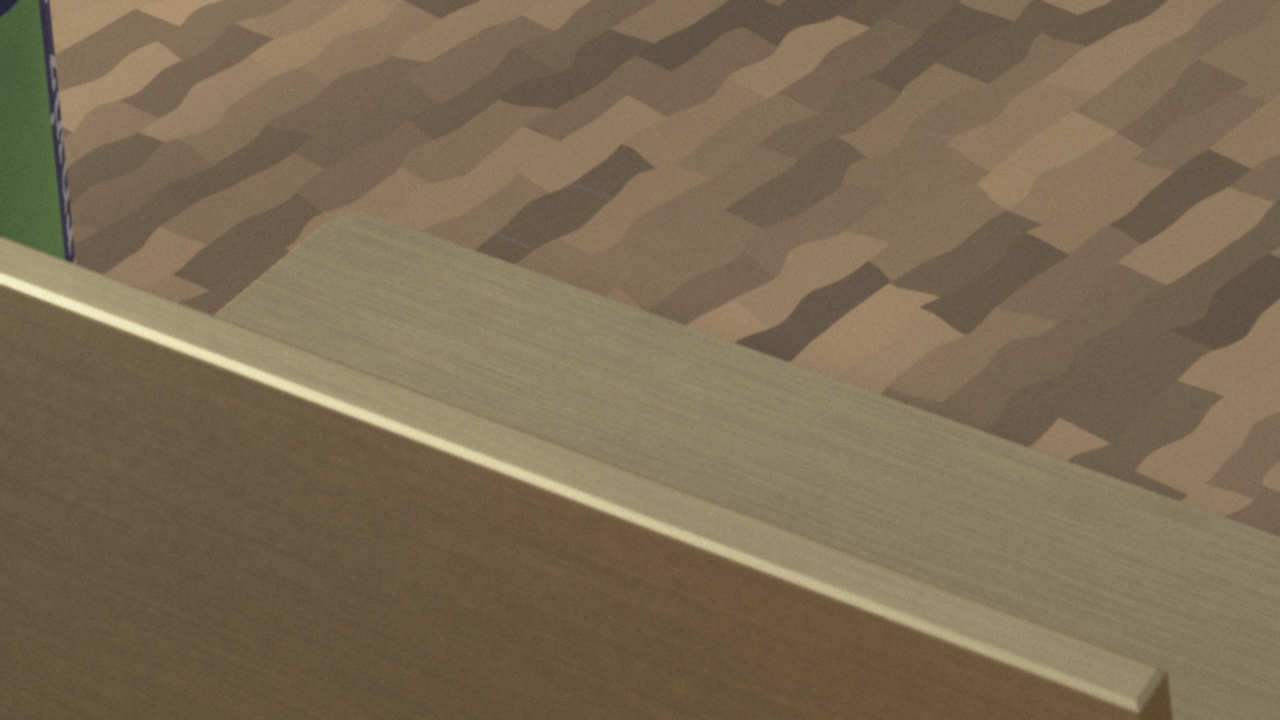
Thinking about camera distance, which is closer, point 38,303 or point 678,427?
point 38,303

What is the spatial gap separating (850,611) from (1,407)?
0.161 metres

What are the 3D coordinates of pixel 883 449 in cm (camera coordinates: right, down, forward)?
(5.0, 1.9, 108.5)

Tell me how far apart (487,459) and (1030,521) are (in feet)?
1.097

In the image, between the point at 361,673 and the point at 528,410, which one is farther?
the point at 528,410

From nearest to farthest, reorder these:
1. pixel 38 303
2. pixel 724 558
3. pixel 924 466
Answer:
pixel 724 558 → pixel 38 303 → pixel 924 466

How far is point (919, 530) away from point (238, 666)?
10.28 inches

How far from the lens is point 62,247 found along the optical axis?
108.5 centimetres

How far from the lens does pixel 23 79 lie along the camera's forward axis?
1.049 metres

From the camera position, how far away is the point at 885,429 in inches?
42.94

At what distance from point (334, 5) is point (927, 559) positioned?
0.268 metres

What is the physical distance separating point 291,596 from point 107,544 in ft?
0.124

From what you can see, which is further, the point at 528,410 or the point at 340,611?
the point at 528,410

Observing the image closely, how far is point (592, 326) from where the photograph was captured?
44.21 inches

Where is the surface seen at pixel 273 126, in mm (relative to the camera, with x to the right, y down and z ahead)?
(-85, -54, 1211)

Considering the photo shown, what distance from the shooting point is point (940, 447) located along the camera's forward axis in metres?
1.085

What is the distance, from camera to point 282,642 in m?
0.817

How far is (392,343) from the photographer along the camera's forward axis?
3.672ft

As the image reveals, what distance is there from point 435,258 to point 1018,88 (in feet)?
0.514

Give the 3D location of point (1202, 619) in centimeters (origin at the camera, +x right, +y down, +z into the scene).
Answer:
(11.1, 5.1, 103.7)

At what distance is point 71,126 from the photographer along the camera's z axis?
1212 mm

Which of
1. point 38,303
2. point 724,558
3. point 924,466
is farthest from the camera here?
point 924,466

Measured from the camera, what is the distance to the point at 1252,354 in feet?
3.708
